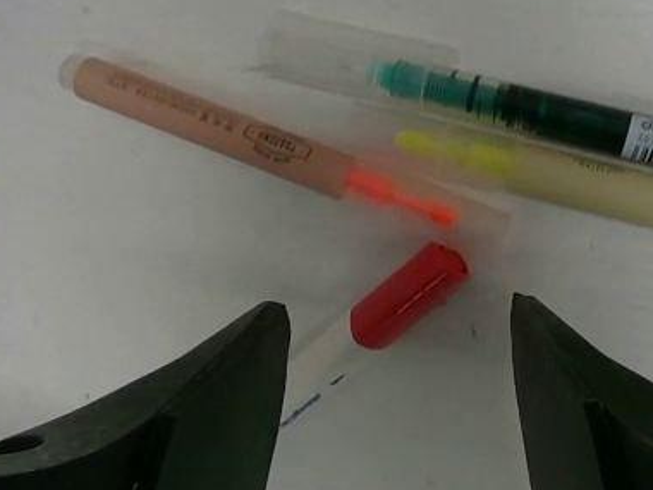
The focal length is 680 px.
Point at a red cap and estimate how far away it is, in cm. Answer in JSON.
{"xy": [432, 275], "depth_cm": 15.8}
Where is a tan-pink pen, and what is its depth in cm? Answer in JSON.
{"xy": [318, 167], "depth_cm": 15.8}
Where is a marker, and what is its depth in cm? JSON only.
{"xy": [347, 61], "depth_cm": 15.3}
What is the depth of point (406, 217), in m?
0.16
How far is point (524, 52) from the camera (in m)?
0.15
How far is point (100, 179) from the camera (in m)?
0.18
